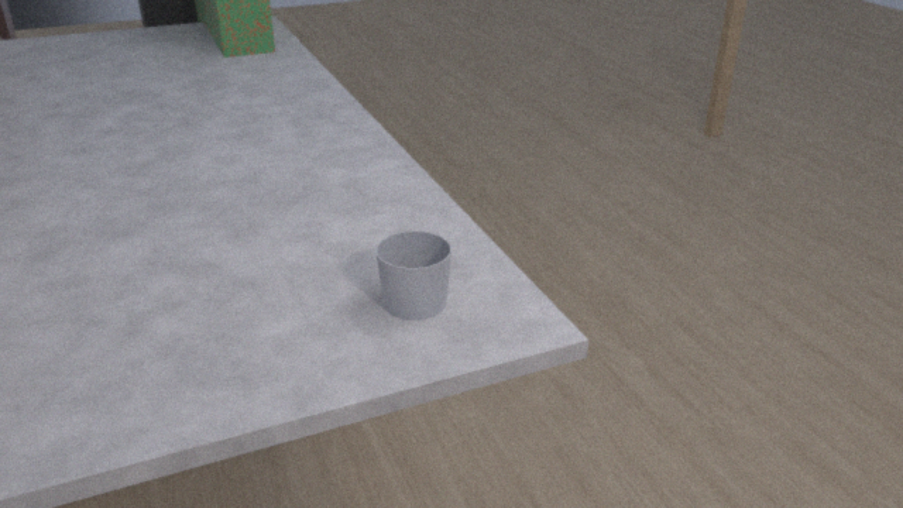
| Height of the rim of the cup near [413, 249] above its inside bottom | 74 millimeters |
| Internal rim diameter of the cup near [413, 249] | 90 millimeters |
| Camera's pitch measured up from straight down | 60° |
